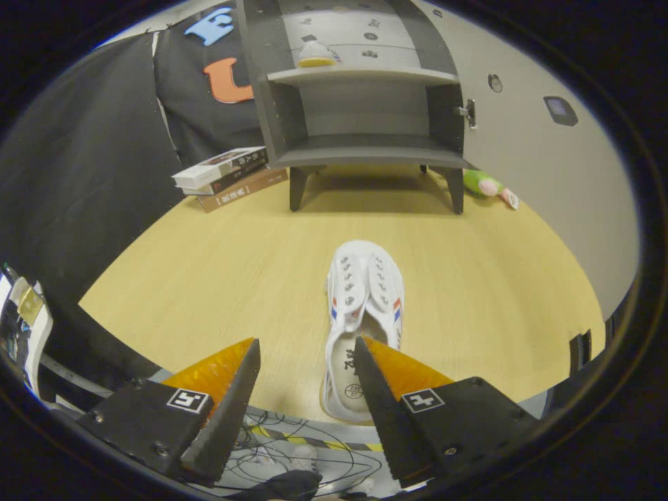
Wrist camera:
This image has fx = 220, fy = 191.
depth of the dark grey shoe cabinet at pixel (367,111)
Answer in centimeters. Digits only. 49.6
how much further back is the pale wooden tabletop at pixel (213,278) compared to the surface at (196,322)
Answer in centimeters. Digits only. 7.1
depth from camera for the surface at (307,298)
Answer in centimeters. Digits only. 26.8
Distance of the surface at (222,129) from the lens in centimeters? Digits only. 73.8
Depth order question: does the surface at (459,371) come after the surface at (288,193) going away from the camera? Return a boolean. False
How far away does the surface at (360,195) sit from the point where this was shot in centimeters? Digits only. 49.4
Work out how far the surface at (220,156) is from the camera's viewpoint. Answer in centimeters. Digits only. 58.1
